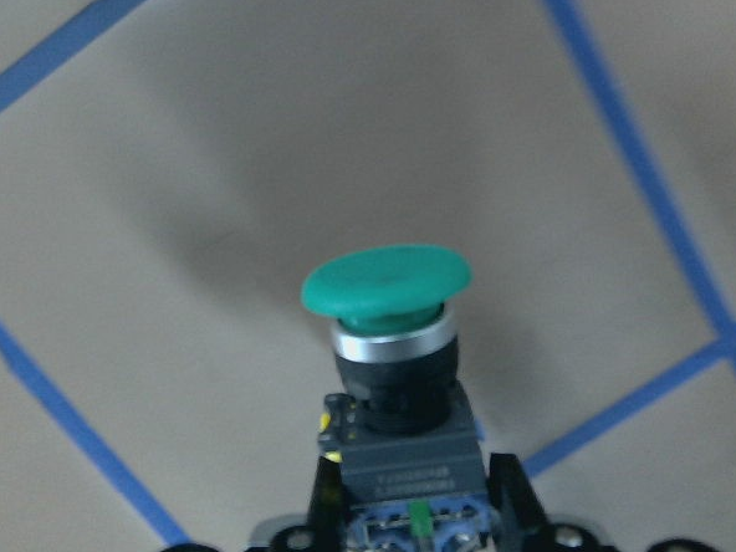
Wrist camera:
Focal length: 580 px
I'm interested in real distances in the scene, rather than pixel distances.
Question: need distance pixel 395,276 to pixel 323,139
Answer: Straight line: 8.6 centimeters.

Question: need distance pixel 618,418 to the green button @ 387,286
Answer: Straight line: 15.2 centimeters.

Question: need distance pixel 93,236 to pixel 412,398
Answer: Straight line: 14.3 centimeters.

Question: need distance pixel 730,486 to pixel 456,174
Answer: Straight line: 18.6 centimeters.

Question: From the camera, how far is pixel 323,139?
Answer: Estimated at 21.3 centimeters.

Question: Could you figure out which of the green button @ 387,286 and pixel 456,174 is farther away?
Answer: Looks like pixel 456,174.

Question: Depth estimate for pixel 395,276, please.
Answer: The depth is 14.7 centimeters.

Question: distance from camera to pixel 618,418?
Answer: About 24.1 centimeters from the camera.

